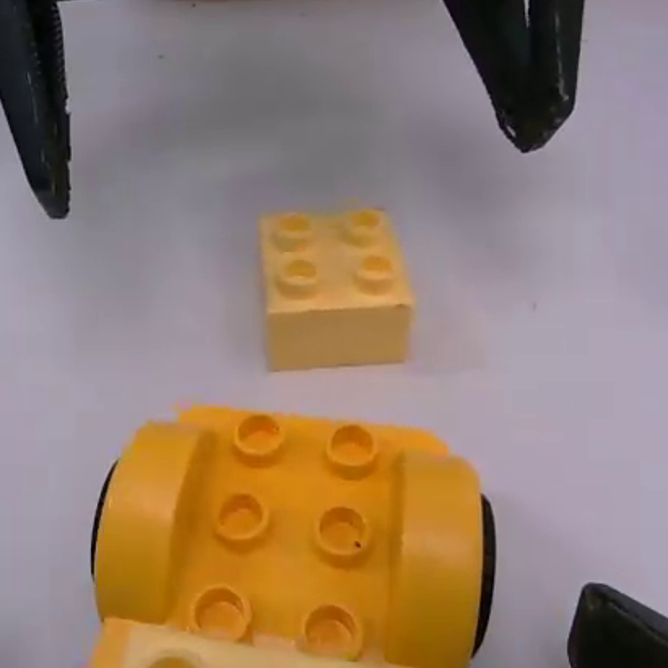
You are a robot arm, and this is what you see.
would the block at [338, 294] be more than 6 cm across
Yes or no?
No

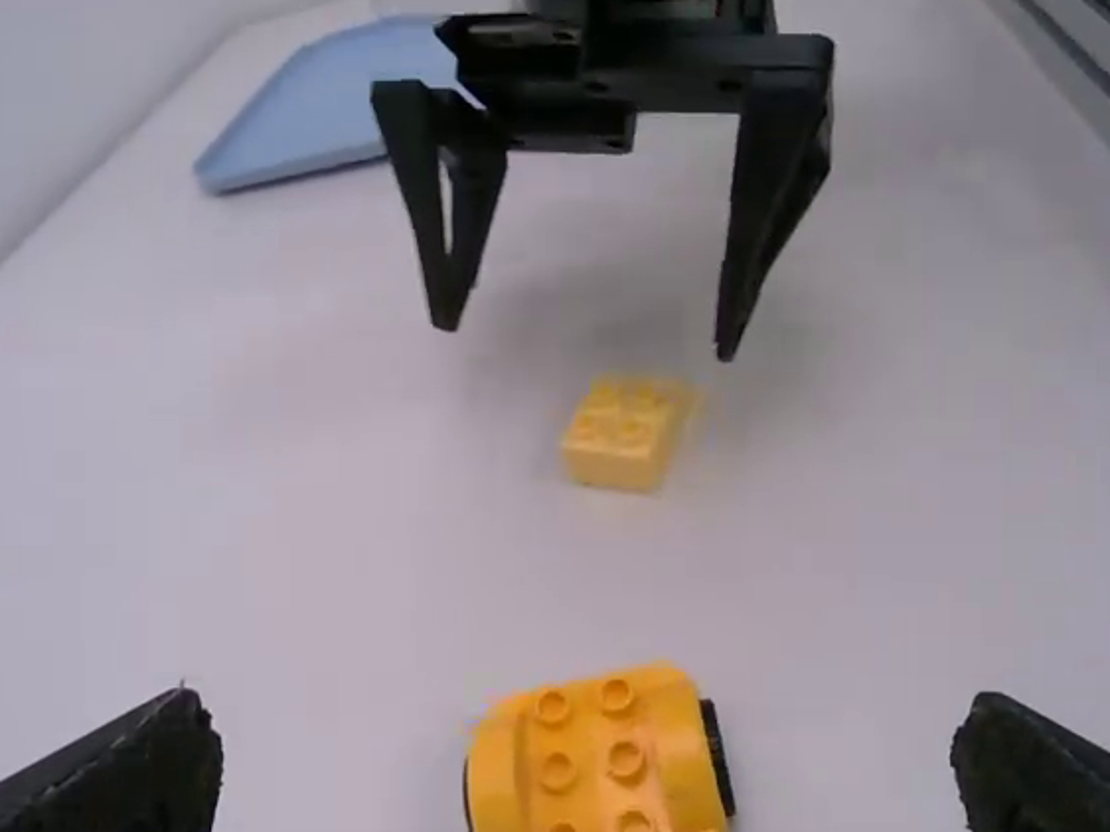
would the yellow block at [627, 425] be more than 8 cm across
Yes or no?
No

